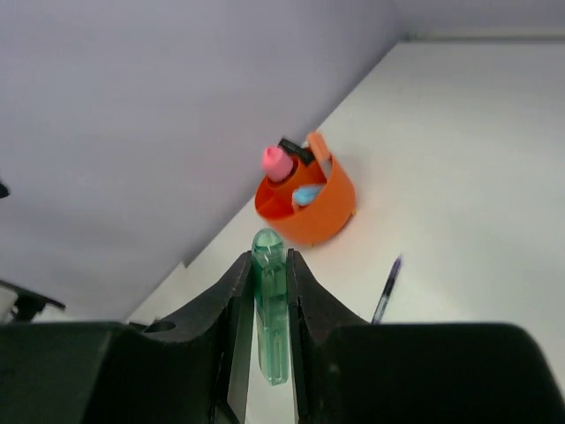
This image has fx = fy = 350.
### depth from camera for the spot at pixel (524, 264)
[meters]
0.366

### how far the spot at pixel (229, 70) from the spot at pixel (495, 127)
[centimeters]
46.3

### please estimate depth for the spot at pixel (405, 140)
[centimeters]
58.2

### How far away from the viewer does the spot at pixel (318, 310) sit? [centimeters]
8.4

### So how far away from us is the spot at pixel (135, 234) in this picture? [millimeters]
718

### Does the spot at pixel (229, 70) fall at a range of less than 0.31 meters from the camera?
No

